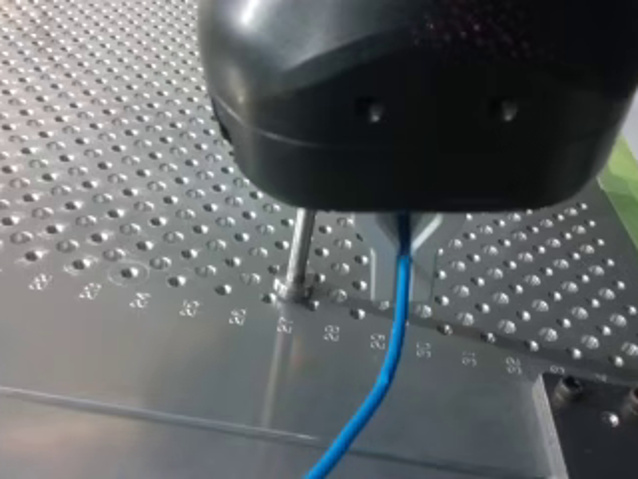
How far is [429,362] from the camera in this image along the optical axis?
9.82 inches

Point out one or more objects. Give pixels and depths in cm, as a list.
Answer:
- plain post [300,252]: 25.8 cm

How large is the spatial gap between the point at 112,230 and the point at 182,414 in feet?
0.362

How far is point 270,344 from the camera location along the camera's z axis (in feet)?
0.799

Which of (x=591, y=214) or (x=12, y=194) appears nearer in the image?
(x=12, y=194)

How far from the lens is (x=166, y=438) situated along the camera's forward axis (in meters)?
0.203

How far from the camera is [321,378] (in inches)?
9.19

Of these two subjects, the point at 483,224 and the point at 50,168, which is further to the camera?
the point at 483,224

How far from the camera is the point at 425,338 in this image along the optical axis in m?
0.260

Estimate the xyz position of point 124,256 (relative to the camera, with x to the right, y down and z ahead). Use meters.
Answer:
(-0.086, 0.008, 0.274)

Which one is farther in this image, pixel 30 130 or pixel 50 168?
pixel 30 130

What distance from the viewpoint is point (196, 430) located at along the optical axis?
207 millimetres

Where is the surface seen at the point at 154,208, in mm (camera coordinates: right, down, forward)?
(-81, -15, 306)

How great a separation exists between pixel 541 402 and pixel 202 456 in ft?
0.437

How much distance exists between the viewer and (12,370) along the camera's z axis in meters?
0.216

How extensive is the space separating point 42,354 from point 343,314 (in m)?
0.118

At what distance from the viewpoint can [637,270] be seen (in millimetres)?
332

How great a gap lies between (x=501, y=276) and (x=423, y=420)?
0.366 ft
